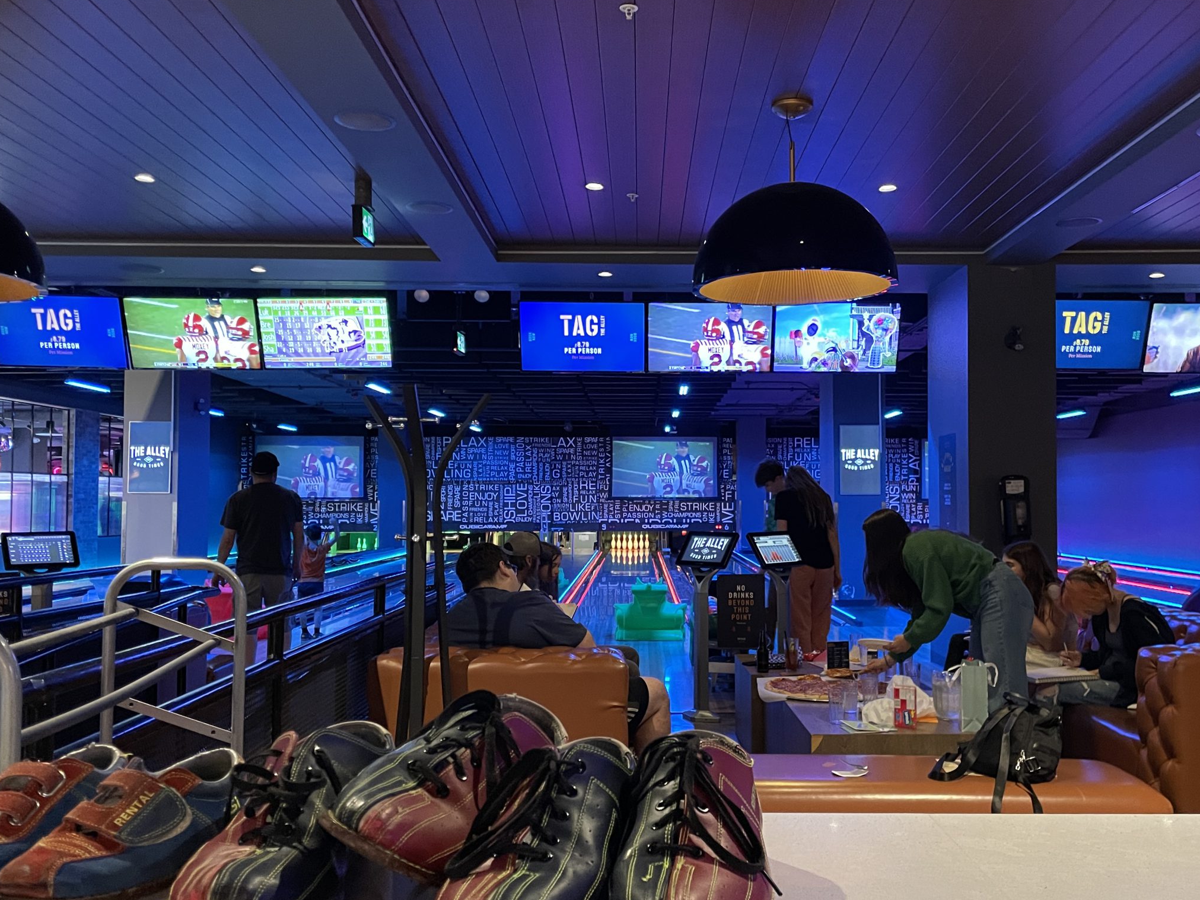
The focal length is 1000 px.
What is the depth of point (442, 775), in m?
0.787
